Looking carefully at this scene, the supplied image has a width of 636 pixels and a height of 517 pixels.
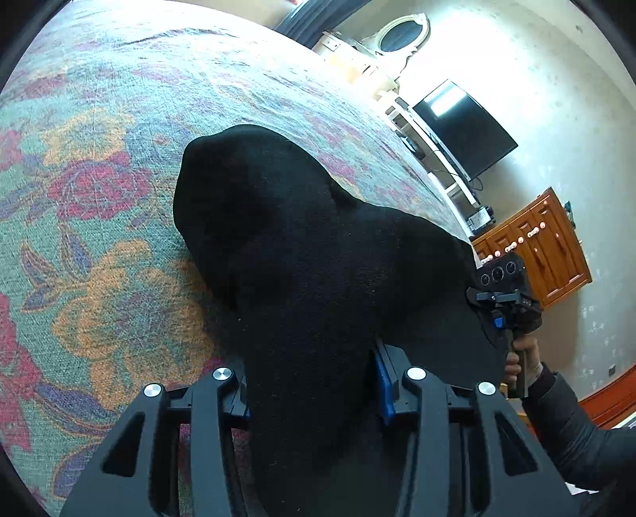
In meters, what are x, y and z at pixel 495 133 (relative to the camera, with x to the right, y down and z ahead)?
(1.311, -0.984, 1.250)

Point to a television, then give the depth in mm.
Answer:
[465,127], 1419 mm

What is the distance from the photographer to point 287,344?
8.5 centimetres

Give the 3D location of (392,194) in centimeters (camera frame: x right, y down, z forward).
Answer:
(12.3, -12.0, 38.5)

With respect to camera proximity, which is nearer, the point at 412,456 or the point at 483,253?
the point at 412,456

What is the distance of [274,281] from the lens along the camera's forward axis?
0.312ft

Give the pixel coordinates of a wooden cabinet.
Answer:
(545, 247)

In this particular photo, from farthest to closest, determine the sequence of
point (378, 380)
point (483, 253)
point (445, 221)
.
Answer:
point (483, 253), point (445, 221), point (378, 380)

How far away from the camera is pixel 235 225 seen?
0.105 m

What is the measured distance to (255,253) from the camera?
0.100 meters

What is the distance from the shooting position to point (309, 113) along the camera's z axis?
355 mm

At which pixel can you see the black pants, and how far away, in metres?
(302,247), 0.100 metres

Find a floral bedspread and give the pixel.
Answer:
(99,199)

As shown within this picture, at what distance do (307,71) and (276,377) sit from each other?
821 mm

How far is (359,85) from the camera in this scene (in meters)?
1.773

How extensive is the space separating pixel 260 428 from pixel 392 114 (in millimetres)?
2235

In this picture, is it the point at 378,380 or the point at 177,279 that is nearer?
the point at 378,380

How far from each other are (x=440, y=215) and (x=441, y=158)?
49.20 inches

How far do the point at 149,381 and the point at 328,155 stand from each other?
12.32 inches

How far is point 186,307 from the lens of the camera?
108mm

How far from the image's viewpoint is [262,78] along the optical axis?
0.333m
